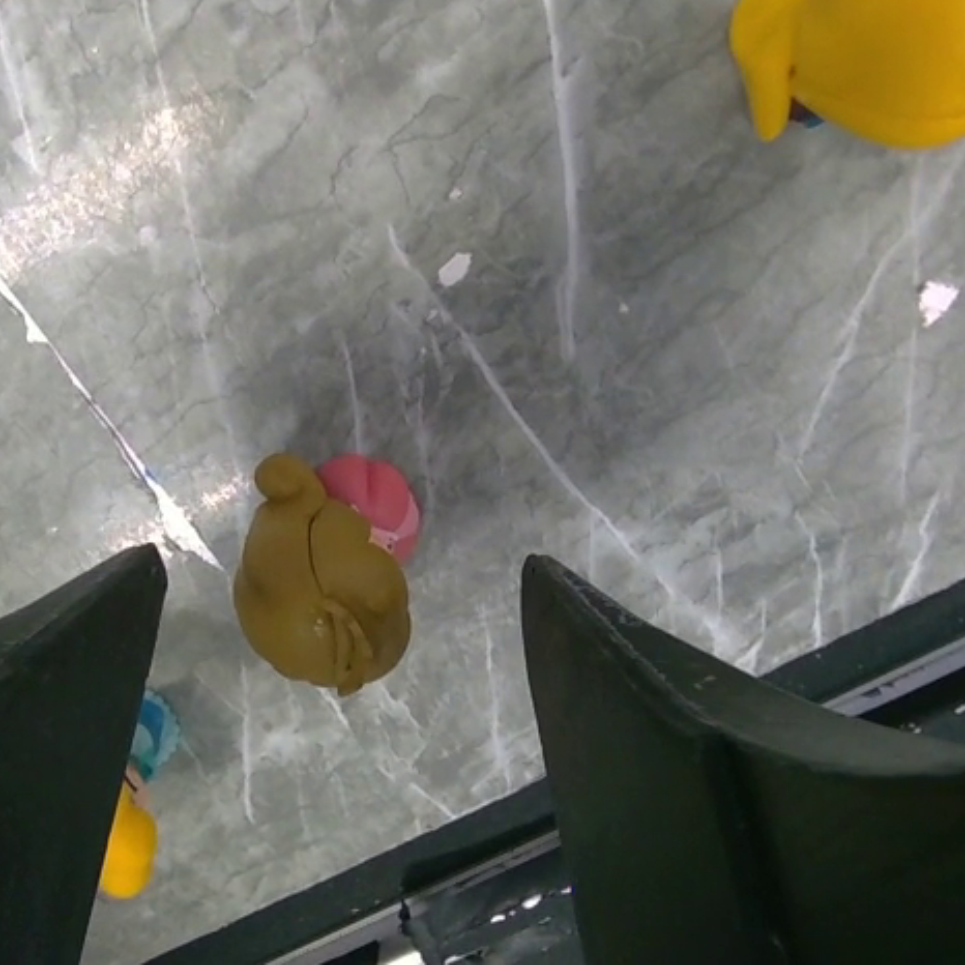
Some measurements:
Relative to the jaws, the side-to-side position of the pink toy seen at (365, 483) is 4 millimeters right.
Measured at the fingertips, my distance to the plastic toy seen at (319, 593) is 5 millimeters.
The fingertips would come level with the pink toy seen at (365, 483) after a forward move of 33 millimeters.
